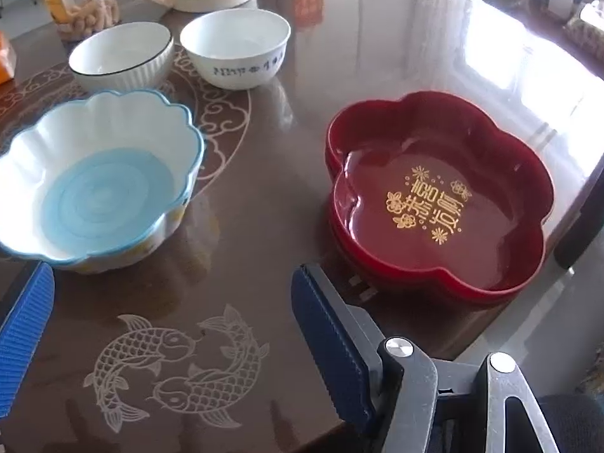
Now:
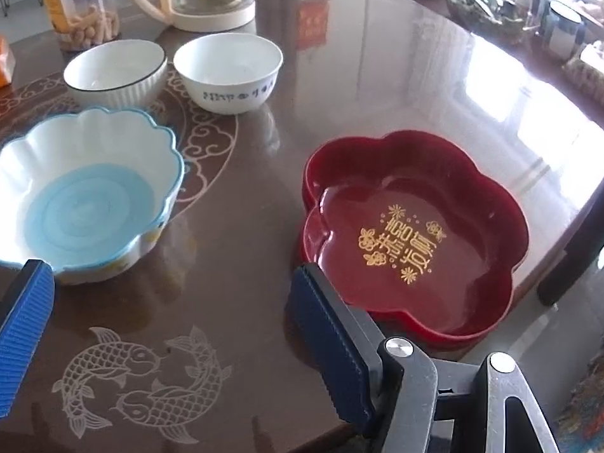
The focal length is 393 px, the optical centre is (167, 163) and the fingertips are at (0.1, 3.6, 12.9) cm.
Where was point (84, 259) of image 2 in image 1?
[106, 245]
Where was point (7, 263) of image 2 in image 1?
[28, 256]
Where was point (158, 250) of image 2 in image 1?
[181, 230]
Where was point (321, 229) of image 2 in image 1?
[348, 194]
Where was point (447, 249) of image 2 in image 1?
[474, 207]
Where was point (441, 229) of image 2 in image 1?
[466, 188]
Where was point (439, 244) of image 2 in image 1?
[466, 203]
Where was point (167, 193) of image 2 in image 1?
[188, 169]
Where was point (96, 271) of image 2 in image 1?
[119, 256]
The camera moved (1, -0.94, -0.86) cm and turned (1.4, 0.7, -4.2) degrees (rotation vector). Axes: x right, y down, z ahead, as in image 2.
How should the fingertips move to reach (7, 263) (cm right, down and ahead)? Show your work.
Same point in image 1: (28, 256)
Lens distortion: too large to triangulate
Depth by eye ≈ 24.3 cm
Right of the camera ≈ -10.7 cm
Down from the camera ≈ 6.8 cm
From the fingertips = (right, down, depth) - fingertips = (-10.7, 6.8, 24.3) - (0.1, 3.6, 12.9) = (-10.8, 3.2, 11.4) cm
Is that point where the fingertips would close? no
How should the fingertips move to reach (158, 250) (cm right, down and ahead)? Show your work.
Same point in image 1: (181, 230)
Lens distortion: small
Corrected for the turn = (181, 230) rotated by (-1.4, -0.7, 4.2) degrees = (171, 241)
Disparity in x = 171 - 158 = 13 px
Pixels from centre = 171 - 167 = 4 px
Depth = (focal length · move right - pixels from centre · move ahead) / disparity = (393 · 1 - 4 · (-0.86)) / 13 = (393 - (-3.44)) / 13 = 396.44 / 13 = 30.5 cm
Right of the camera = (x - centre x) · depth / focal length = (158 - 167) · 30.5 / 393 = -0.7 cm
Down from the camera = (y - centre y) · depth / focal length = (250 - 163) · 30.5 / 393 = 6.8 cm
From the fingertips = (right, down, depth) - fingertips = (-0.7, 6.8, 30.5) - (0.1, 3.6, 12.9) = (-0.8, 3.2, 17.6) cm
Is that point where the fingertips would close? no
